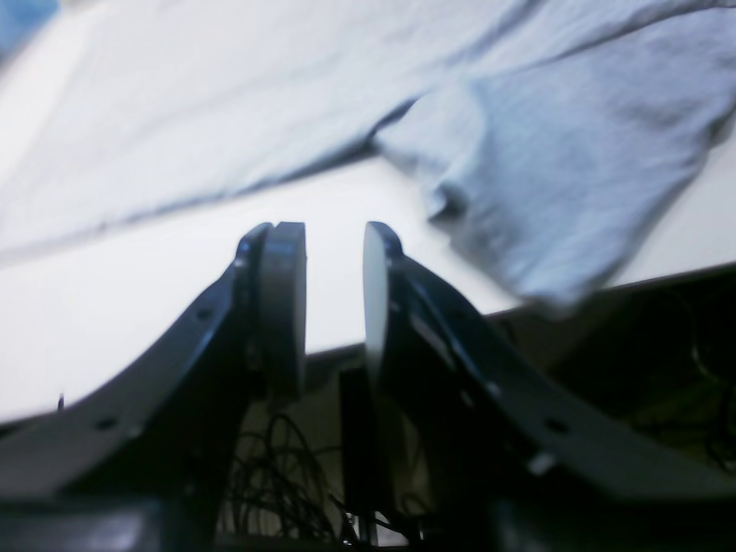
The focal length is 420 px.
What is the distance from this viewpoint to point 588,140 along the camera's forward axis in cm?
21.9

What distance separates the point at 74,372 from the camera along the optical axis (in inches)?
9.30

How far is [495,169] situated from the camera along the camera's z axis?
0.220 metres

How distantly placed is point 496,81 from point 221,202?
0.192m

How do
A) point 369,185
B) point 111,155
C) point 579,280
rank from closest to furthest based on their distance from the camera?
point 579,280 → point 369,185 → point 111,155

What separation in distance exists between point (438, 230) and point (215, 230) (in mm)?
141

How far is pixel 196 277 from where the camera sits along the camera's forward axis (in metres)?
0.249

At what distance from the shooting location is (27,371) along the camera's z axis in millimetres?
247

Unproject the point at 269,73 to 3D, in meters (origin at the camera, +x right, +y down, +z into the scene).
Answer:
(-0.082, -0.168, 0.347)

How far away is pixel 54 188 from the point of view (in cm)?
35.1

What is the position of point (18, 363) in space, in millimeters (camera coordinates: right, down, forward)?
(-217, 54, 253)

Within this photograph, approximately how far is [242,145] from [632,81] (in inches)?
9.68

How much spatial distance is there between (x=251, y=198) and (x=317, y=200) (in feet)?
0.158

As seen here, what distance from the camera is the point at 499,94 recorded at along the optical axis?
253 millimetres

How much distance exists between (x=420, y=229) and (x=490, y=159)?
5.2 centimetres

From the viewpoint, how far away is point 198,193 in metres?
0.289

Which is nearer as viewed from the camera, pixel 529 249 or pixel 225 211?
pixel 529 249

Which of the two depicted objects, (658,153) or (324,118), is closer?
(658,153)

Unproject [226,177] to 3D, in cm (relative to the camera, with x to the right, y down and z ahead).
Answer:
(-9.9, -6.8, 29.0)

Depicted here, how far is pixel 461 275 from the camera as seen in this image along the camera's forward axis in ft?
0.664

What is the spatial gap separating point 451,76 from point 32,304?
320 millimetres

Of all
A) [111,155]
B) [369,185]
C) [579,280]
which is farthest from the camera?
[111,155]

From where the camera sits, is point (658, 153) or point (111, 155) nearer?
point (658, 153)
